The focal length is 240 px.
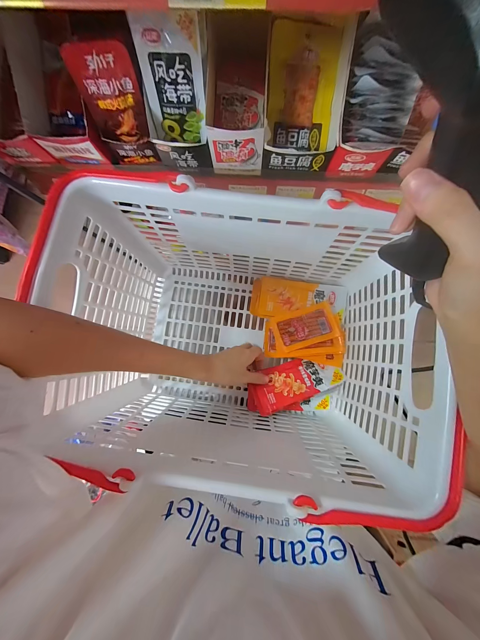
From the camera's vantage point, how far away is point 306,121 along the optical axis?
32.2 cm

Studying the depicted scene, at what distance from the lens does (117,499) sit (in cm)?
21.9

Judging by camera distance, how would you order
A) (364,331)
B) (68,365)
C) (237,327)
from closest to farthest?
(68,365), (364,331), (237,327)

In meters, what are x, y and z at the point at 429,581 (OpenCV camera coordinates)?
(0.166, 0.229, 0.206)

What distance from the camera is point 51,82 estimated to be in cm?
31.5

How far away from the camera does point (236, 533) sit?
0.243m

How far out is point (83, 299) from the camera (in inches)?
11.99

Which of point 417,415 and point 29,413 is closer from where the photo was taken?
point 29,413

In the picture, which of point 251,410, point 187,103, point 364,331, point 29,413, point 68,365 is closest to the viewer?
point 29,413

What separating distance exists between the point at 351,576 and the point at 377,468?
103 mm

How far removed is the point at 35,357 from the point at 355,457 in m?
0.363

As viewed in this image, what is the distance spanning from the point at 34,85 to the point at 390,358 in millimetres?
594

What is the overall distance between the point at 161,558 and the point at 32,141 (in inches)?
19.79

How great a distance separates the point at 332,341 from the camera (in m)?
0.412

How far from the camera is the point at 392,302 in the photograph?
31.6cm

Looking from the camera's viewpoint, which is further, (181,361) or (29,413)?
(181,361)

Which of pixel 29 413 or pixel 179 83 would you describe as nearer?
pixel 29 413

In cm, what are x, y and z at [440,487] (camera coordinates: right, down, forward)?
(18.3, 15.3, 21.5)

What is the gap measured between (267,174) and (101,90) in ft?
0.746

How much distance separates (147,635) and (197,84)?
19.37 inches

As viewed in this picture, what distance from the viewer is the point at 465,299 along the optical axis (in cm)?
14.3

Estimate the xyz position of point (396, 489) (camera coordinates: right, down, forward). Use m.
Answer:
(0.160, 0.172, 0.239)

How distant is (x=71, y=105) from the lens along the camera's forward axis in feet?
1.104
